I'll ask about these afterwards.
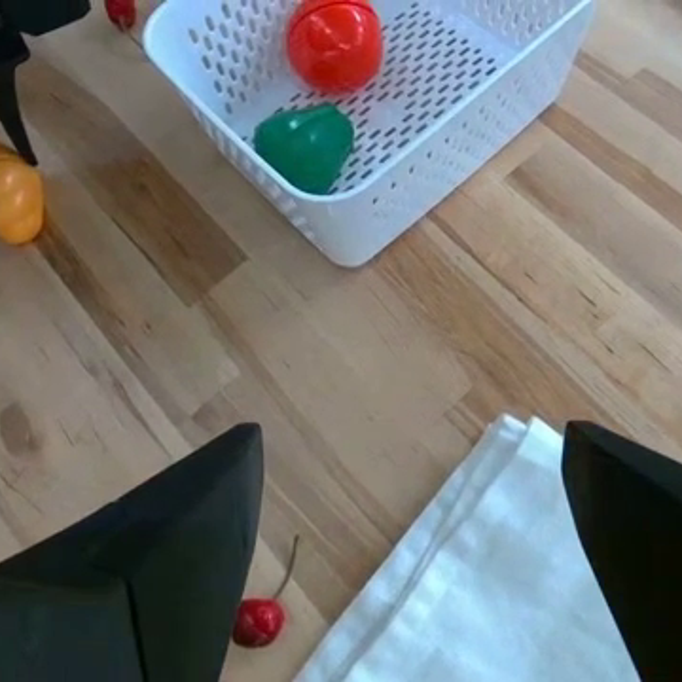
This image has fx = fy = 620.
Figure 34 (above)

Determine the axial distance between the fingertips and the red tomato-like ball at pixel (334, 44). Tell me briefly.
That'd be 10.7 in.
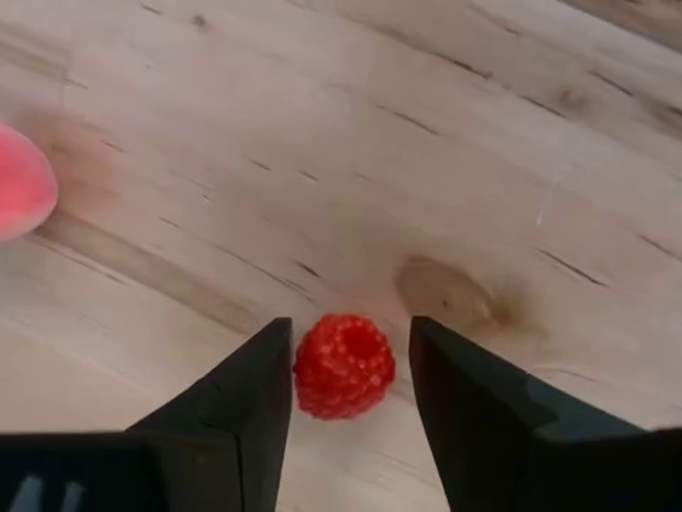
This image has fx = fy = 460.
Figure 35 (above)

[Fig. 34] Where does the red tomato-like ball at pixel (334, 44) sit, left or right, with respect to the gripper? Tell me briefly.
That's left.
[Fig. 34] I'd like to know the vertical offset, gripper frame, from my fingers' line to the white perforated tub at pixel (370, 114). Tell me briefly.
Approximately 2.1 in up.
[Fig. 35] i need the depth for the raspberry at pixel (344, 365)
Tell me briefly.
The camera is 4.1 in from the raspberry at pixel (344, 365).
